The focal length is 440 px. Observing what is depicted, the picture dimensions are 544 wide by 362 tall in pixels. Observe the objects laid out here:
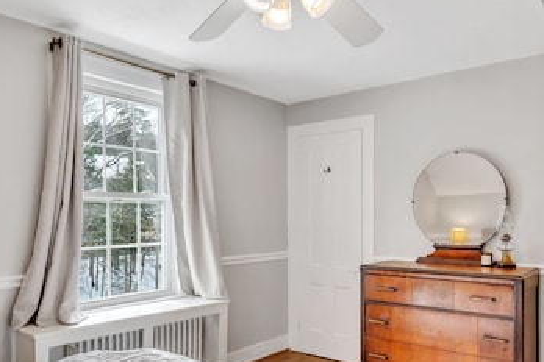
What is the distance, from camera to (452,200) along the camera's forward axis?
3228 millimetres

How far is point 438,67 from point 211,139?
1.87 meters

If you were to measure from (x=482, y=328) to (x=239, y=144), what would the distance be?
2452 mm

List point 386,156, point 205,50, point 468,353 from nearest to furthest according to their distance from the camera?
point 468,353, point 205,50, point 386,156

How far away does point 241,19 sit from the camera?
103 inches

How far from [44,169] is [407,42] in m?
2.38

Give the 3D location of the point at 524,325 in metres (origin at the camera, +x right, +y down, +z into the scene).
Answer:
(1.56, 0.89, 2.48)

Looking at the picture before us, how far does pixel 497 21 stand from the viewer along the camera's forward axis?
250 centimetres

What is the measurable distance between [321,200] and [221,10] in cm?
242

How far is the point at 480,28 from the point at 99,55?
95.3 inches

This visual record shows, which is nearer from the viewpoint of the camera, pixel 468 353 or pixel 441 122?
pixel 468 353

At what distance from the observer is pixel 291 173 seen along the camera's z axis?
4308 millimetres

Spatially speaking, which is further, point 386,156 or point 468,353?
point 386,156

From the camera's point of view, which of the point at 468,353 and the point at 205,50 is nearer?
the point at 468,353

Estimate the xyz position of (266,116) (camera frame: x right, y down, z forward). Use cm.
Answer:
(-3, -59, 422)

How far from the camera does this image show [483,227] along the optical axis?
307 cm

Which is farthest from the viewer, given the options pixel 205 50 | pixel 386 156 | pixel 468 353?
pixel 386 156

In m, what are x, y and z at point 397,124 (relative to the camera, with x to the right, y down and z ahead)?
(1.06, -0.46, 3.64)

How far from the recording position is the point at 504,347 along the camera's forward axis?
246cm

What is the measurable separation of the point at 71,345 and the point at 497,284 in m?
2.65

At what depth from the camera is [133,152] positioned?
3354mm

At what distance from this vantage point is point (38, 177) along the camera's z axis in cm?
276

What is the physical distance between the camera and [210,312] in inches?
126
